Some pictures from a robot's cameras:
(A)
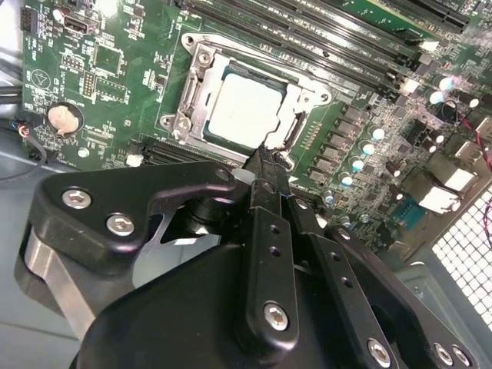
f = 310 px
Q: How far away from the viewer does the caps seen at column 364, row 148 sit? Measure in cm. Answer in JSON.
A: {"answer_cm": 21.4}
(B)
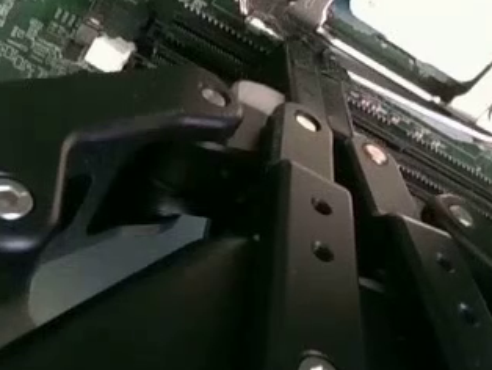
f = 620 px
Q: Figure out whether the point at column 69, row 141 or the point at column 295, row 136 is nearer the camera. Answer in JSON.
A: {"answer": "point at column 69, row 141"}
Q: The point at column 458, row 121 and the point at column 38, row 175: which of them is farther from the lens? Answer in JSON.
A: {"answer": "point at column 458, row 121"}
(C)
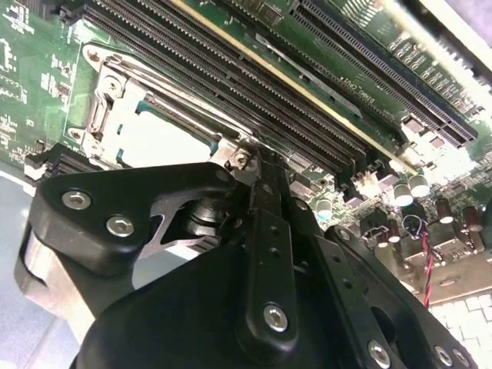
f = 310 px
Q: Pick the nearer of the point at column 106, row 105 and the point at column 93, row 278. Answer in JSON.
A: {"answer": "point at column 93, row 278"}
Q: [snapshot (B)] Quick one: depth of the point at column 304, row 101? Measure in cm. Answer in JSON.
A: {"answer_cm": 12.3}
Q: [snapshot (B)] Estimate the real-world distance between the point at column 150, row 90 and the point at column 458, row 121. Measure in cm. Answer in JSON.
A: {"answer_cm": 9.3}
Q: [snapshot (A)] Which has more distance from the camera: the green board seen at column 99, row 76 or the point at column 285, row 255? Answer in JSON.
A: {"answer": "green board seen at column 99, row 76"}
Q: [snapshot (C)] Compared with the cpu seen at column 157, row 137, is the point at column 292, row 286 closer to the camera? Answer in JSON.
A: {"answer": true}
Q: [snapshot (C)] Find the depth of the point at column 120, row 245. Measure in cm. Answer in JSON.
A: {"answer_cm": 6.6}
